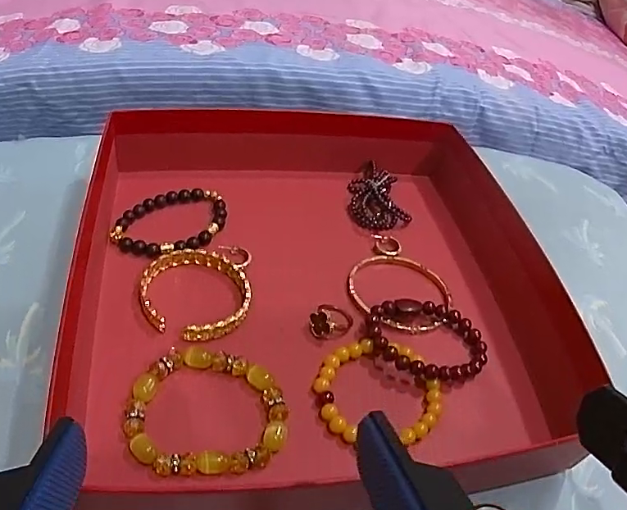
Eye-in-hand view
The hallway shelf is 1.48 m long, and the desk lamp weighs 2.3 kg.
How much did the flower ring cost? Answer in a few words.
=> Can't tell from the photo
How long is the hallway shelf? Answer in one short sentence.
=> The hallway shelf is 1.48 m long.
Which is farther away in this picture, the red tray at x=529, y=248 or the surface at x=46, y=337? Format: JSON
=> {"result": "red tray at x=529, y=248"}
From where this photo was taken, how far away is the surface at x=211, y=280 in m? Format: JSON
=> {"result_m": 0.270}
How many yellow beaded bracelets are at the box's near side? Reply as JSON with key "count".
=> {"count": 2}
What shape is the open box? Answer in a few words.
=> Rectangular, with low sides
what is distance of the surface at x=138, y=11 to the camera
(in m) Format: JSON
=> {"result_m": 0.467}
